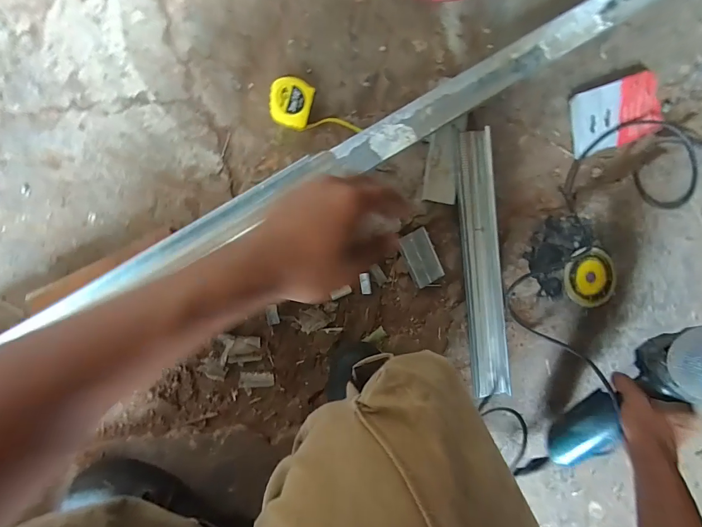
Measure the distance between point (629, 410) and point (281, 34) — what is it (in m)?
0.706

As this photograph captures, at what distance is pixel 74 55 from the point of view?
1.557 ft

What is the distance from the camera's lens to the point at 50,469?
0.163 metres

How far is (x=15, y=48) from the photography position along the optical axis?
18.19 inches

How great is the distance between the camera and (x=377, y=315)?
0.579m

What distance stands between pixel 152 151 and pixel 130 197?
0.072m

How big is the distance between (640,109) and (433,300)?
0.473m

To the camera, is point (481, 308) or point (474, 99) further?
point (481, 308)

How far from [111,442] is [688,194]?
38.84 inches

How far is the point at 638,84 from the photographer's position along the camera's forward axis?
568mm

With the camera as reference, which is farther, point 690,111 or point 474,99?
point 690,111

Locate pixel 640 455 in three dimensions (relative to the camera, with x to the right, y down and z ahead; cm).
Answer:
(34.9, 23.1, 42.2)

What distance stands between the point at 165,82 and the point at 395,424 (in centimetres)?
55.4

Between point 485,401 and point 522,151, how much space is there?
408mm

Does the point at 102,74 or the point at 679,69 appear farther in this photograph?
the point at 679,69

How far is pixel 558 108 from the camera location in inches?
22.69

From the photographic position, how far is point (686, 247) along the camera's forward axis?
600 mm

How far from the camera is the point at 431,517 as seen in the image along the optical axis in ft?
0.426

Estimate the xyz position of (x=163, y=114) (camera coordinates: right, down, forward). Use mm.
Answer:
(-268, -214, 501)

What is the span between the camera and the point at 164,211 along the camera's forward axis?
498mm

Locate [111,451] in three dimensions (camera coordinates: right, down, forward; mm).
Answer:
(-330, 260, 484)
